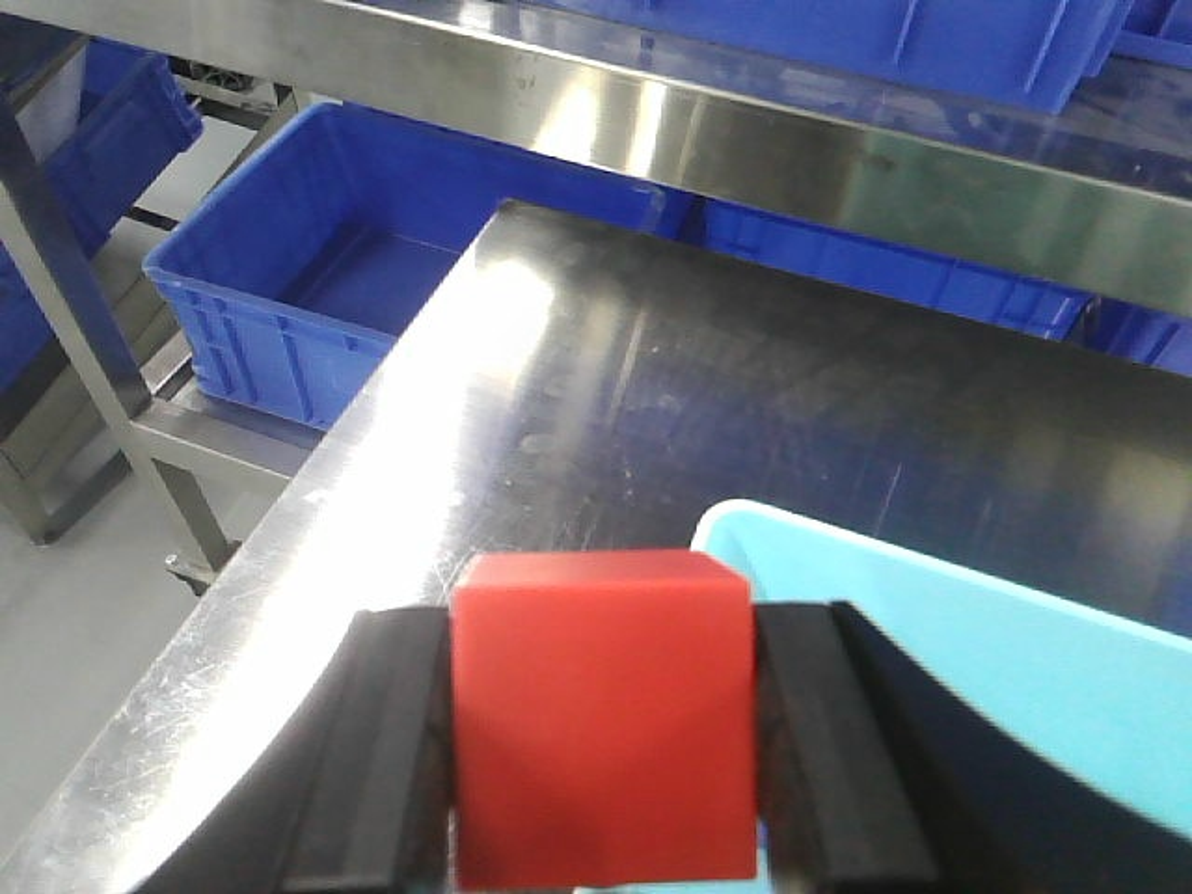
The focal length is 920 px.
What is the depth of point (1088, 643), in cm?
28.5
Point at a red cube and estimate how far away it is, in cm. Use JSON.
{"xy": [602, 665], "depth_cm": 10.1}
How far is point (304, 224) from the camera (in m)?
1.050
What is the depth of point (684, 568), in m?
0.108
